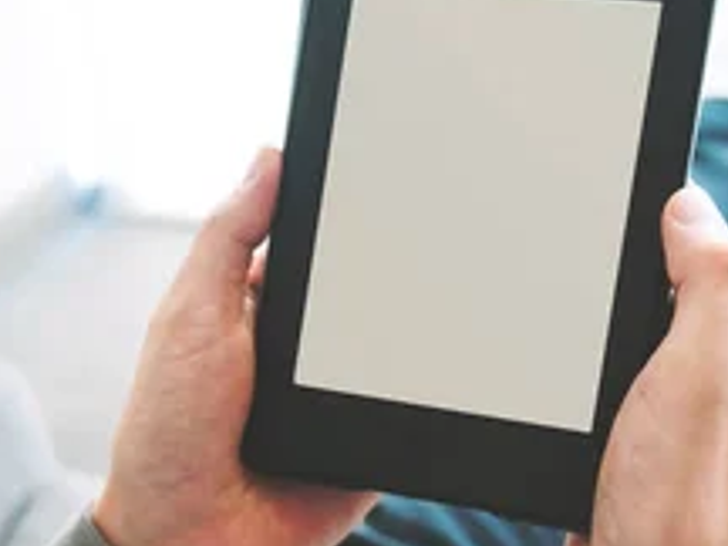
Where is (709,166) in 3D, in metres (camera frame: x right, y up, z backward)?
(0.29, 0.09, -1.15)

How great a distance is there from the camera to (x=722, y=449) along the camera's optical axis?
0.50 metres

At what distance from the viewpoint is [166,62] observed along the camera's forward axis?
7.37ft

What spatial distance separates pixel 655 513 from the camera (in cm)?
51

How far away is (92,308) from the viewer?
6.68 feet

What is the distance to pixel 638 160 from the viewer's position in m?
0.55

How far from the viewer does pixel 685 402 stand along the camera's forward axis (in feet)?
1.65

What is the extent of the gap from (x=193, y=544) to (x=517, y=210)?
204 mm

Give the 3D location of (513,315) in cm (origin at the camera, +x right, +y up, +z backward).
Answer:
(6, -2, -56)

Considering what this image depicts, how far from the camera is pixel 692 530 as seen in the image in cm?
50

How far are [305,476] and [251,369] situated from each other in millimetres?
54

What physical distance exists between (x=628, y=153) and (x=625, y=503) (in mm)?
142

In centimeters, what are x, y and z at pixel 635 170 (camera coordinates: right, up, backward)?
(11, 4, -55)

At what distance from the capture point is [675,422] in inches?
20.0

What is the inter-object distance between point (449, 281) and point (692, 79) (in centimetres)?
13

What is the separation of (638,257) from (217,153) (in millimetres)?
1787

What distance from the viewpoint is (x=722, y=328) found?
0.50 meters

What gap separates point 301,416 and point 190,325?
0.06 metres
